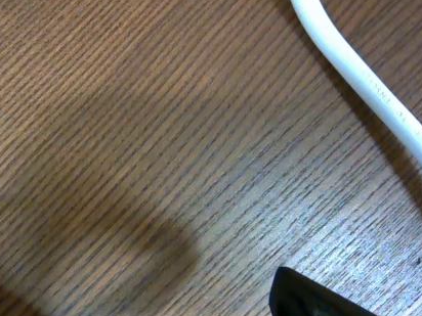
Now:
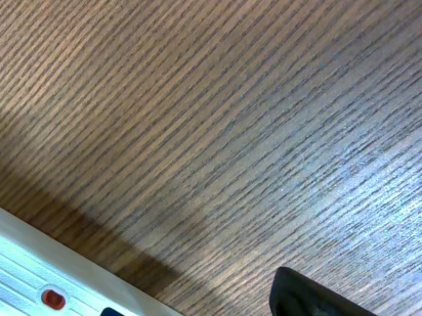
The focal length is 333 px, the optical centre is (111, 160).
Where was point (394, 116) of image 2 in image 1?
[295, 224]
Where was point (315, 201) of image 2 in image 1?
[237, 307]
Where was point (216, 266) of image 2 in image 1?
out of view
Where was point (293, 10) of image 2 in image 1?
[202, 133]
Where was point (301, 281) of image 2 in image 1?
on the gripper
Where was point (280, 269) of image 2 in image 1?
on the gripper
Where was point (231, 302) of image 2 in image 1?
out of view
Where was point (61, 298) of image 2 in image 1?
out of view
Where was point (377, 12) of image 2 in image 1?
[271, 136]
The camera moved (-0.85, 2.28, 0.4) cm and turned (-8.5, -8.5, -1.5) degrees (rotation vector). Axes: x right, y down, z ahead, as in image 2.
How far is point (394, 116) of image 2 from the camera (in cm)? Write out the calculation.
Match in image 1: (295, 224)
Lens distortion: too large to triangulate
Depth: about 10.7 cm
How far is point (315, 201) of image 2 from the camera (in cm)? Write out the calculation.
Match in image 1: (237, 307)
Lens distortion: small
With the camera's turn undone = (237, 307) rotated by (8.5, 8.5, 1.5) degrees = (285, 263)
Disparity in y = 263 - 201 = 62 px
Pixels from centre = 263 - 160 = 103 px
Depth = (focal length * move down - pixels from centre * move ahead) / disparity = (333 * 2.28 - 103 * 0.4) / 62 = (759.24 - 41.2) / 62 = 718.04 / 62 = 11.6 cm
